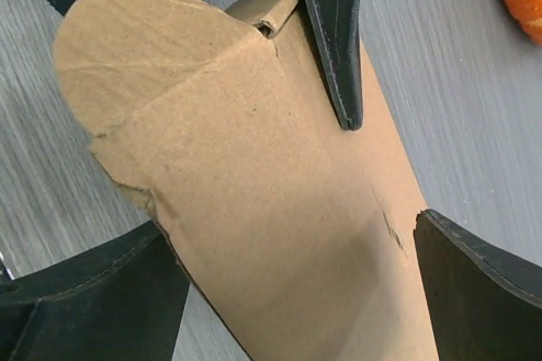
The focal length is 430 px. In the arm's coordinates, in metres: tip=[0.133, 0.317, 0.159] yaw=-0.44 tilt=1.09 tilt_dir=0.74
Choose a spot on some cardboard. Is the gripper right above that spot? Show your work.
Cardboard: pixel (285, 212)
Spot straight below the gripper: (305, 214)
Offset right in the image: about -0.026 m
Offset up in the image: about 0.002 m
Image right, in the arm's axes = (cos(yaw), sin(yaw)) = (cos(-0.44), sin(-0.44)) = (0.905, -0.426)
Image up, in the arm's axes = (-sin(yaw), cos(yaw)) = (0.426, 0.905)
Move = offset right * image right + offset up * image up = -0.026 * (0.905, -0.426) + 0.002 * (0.426, 0.905) = (-0.023, 0.013) m
Target = tip + move = (0.133, 0.317) + (-0.023, 0.013) = (0.110, 0.330) m
Length of the move = sqrt((-0.023)^2 + 0.013^2) = 0.026 m
Lined up (within 0.02 m)? 0.026 >= 0.02, so no
